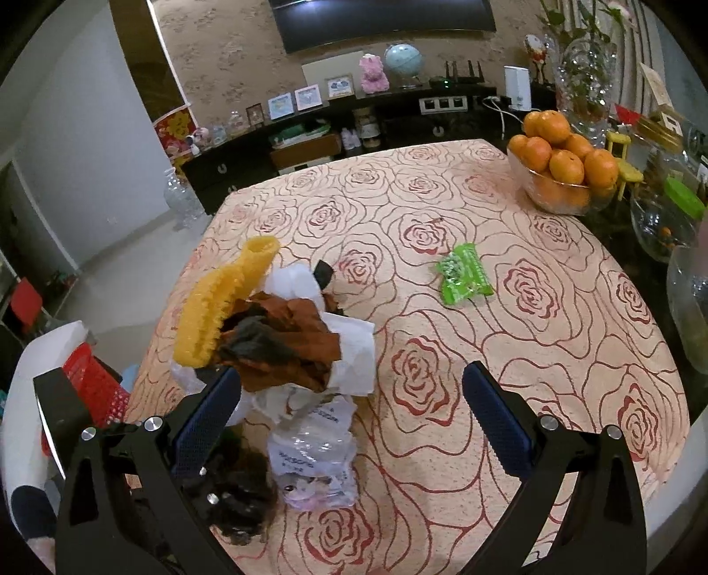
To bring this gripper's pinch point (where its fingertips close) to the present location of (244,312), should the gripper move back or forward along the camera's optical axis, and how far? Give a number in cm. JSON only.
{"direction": "forward", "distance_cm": 2.6}

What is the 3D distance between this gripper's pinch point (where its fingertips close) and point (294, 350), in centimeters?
3.5

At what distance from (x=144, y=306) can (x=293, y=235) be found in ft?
4.20

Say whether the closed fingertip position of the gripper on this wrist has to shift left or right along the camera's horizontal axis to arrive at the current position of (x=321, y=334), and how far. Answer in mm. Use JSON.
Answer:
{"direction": "left", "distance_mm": 20}

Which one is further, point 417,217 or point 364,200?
point 364,200

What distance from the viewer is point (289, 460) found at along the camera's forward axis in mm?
132

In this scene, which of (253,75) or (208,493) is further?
(253,75)

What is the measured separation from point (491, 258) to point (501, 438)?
0.25 m

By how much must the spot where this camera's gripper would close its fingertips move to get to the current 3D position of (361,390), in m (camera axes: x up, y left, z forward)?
(-0.037, -0.006, 0.064)

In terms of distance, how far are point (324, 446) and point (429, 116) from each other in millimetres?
1316

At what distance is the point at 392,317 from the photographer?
258 mm

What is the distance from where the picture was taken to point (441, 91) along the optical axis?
0.96 m

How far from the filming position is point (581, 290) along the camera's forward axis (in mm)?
213

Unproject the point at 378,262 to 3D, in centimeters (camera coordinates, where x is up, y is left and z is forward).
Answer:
(3.4, -3.1, 31.5)

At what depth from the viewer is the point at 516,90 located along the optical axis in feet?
2.85

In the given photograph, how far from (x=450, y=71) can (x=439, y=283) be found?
1.49 meters

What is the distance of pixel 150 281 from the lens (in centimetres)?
130.2

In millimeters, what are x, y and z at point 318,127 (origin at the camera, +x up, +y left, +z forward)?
(852, 172, 1226)

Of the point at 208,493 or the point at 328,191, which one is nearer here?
the point at 208,493

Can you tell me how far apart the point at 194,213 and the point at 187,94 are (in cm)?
88.2

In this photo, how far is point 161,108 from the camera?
3.977ft

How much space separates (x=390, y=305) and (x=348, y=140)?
139.5 cm

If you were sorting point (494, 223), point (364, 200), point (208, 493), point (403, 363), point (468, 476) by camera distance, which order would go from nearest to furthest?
point (208, 493)
point (468, 476)
point (403, 363)
point (494, 223)
point (364, 200)

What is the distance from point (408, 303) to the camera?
0.26 meters

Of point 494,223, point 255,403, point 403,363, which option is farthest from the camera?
point 494,223

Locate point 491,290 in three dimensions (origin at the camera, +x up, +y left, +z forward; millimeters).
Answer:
(2, -136, 241)

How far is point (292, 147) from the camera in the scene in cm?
124.3
